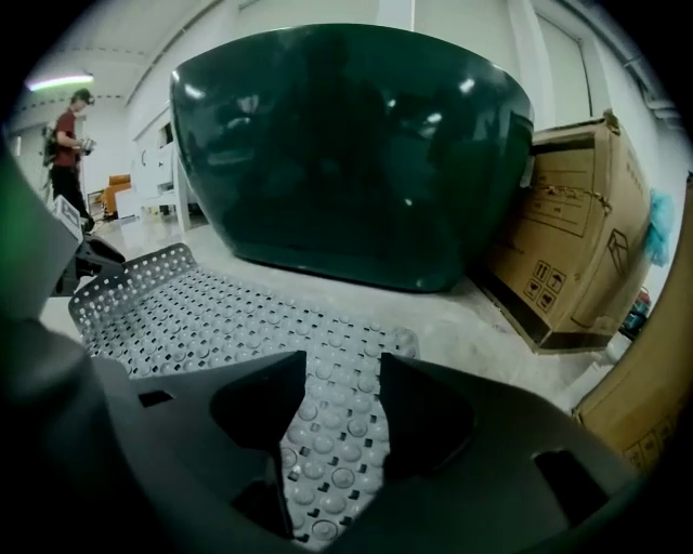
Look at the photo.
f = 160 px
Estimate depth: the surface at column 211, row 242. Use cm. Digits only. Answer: 53.6
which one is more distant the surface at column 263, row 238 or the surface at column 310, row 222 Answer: surface at column 263, row 238
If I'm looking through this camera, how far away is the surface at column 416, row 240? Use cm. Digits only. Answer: 31.4
